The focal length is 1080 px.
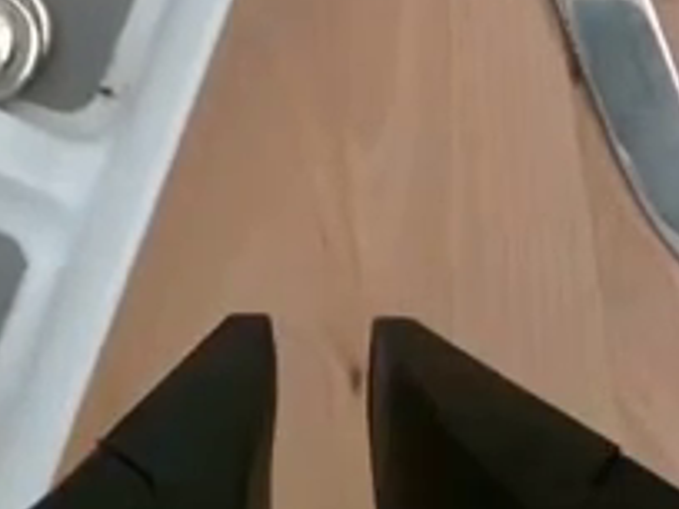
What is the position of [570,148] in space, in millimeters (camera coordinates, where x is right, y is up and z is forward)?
(45, 21, 221)

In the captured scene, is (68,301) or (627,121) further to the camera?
(627,121)

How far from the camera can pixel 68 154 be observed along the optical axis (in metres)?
0.183

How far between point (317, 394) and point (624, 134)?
8.1 centimetres

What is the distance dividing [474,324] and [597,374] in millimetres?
25

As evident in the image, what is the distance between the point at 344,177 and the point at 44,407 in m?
0.076

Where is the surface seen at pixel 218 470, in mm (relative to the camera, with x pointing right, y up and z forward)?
(-8, -14, 73)

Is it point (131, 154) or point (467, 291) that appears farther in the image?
point (467, 291)

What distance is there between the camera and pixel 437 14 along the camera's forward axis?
0.220 m

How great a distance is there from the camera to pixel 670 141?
0.226 metres

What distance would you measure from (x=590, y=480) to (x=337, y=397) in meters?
0.131

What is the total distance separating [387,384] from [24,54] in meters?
0.122

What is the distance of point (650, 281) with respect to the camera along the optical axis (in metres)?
0.221

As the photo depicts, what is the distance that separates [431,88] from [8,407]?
0.334 feet

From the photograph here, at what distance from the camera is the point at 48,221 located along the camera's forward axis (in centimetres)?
18.7

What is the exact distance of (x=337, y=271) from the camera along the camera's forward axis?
0.678 feet

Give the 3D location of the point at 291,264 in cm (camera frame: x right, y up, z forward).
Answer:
(-1.0, -0.2, 20.5)

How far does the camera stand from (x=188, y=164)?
0.668 feet

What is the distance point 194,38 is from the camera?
0.164m

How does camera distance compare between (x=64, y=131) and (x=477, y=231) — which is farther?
(x=477, y=231)

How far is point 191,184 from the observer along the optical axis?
0.666 feet
